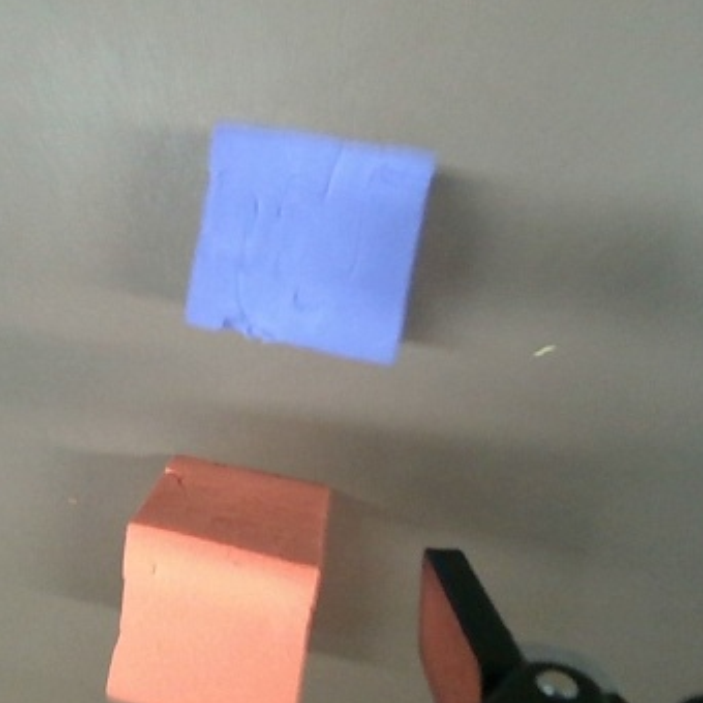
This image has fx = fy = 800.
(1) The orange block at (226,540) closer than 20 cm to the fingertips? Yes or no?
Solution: yes
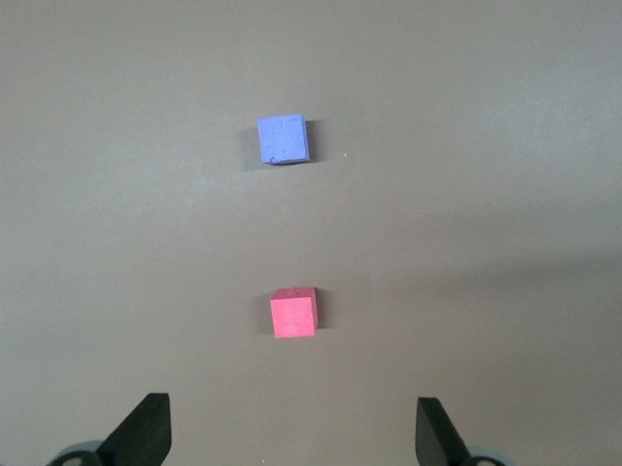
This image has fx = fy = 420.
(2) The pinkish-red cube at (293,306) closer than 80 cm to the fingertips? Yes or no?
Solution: yes
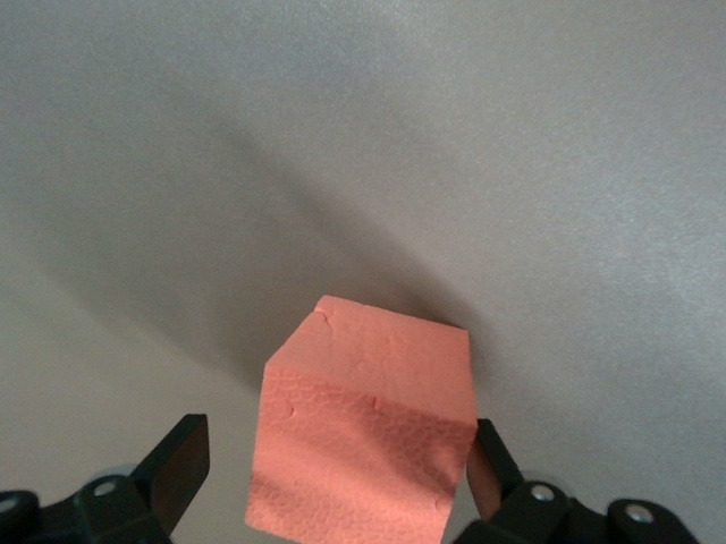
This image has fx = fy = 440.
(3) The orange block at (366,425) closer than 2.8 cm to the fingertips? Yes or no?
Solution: no
